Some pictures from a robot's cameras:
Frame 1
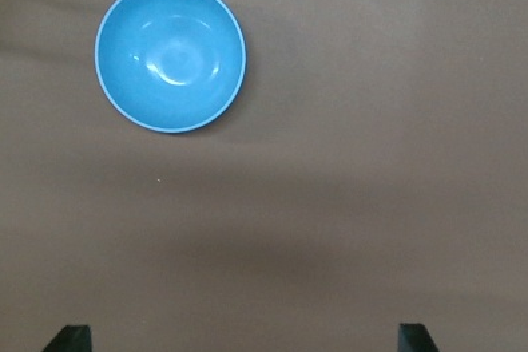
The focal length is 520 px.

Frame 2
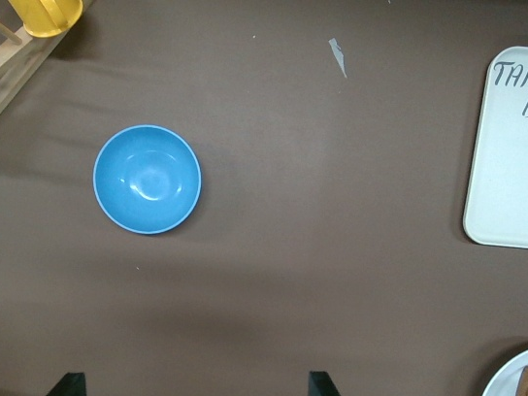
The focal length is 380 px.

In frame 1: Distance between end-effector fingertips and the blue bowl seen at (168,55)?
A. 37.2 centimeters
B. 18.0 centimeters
A
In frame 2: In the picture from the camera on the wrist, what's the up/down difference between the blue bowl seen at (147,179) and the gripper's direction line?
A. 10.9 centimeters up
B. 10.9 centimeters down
A
